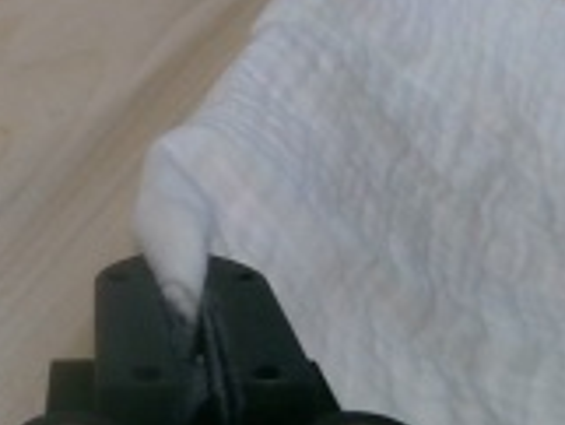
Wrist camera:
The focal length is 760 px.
> distance from camera to the surface at (33, 177)?
Roughly 0.164 m from the viewpoint.
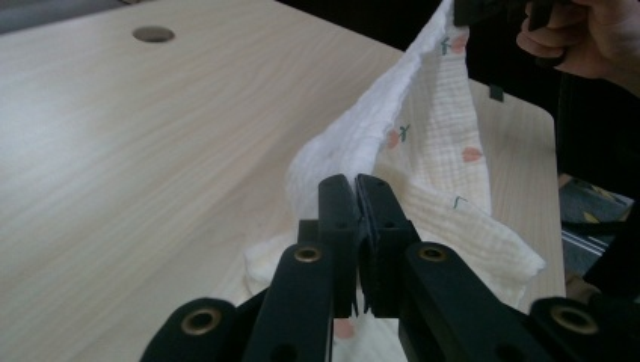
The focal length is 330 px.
> distance from camera to the surface at (290, 311)?
Roughly 0.056 m from the viewpoint.
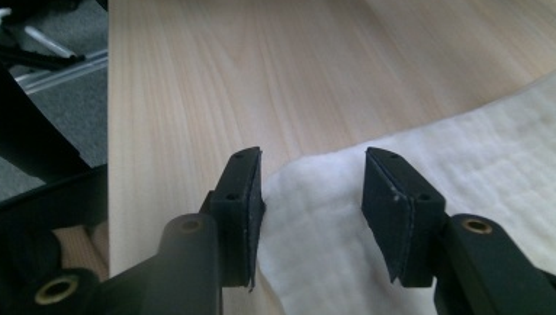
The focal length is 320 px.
> distance from camera to the surface at (167, 102)?
Roughly 0.157 m from the viewpoint.
